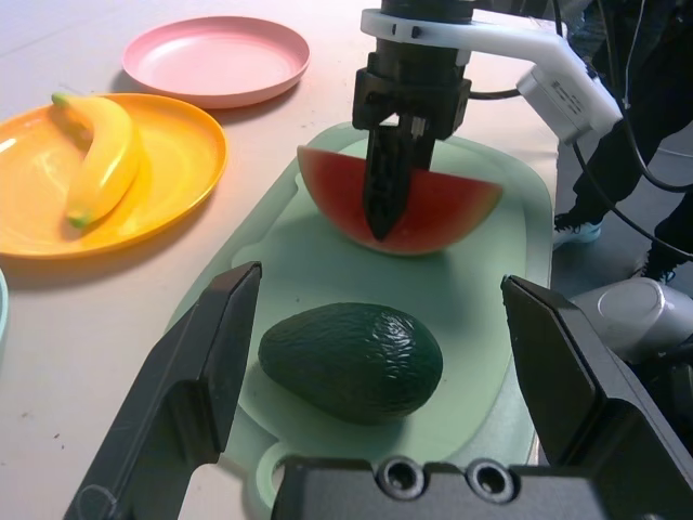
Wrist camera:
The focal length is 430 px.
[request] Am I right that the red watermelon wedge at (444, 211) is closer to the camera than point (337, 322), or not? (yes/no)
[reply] no
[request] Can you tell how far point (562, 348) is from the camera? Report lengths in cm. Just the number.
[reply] 9.2
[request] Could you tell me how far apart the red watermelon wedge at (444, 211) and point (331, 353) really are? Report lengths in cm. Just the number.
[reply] 11.8
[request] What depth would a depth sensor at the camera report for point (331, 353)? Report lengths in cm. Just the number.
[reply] 19.2
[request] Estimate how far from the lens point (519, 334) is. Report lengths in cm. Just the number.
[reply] 11.4
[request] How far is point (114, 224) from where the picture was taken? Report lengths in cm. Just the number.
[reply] 31.4
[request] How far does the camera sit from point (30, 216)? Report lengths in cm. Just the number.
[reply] 31.5
